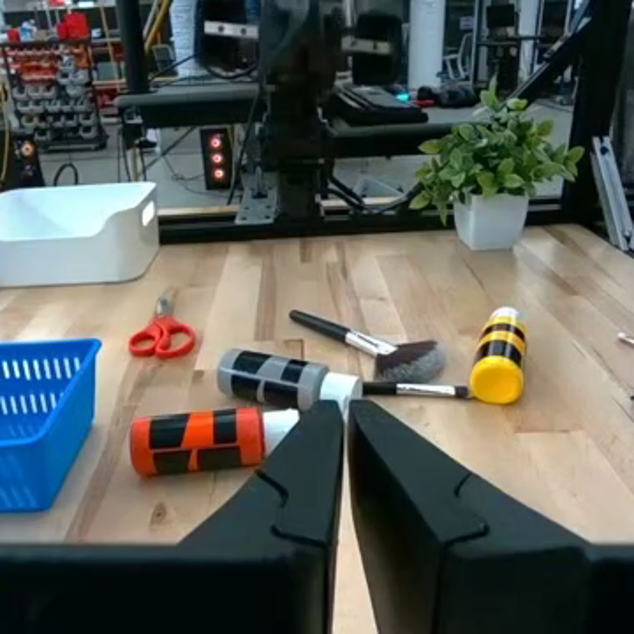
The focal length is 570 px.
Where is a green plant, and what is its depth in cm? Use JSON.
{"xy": [497, 157], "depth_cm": 59.7}
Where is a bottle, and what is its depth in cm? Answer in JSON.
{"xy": [497, 363], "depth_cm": 37.8}
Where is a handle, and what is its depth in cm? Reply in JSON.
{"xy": [317, 324], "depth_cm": 49.6}
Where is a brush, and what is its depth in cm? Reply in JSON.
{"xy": [407, 361], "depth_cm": 41.7}
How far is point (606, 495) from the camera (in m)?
0.31
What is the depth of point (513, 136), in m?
0.60
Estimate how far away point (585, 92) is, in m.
0.67
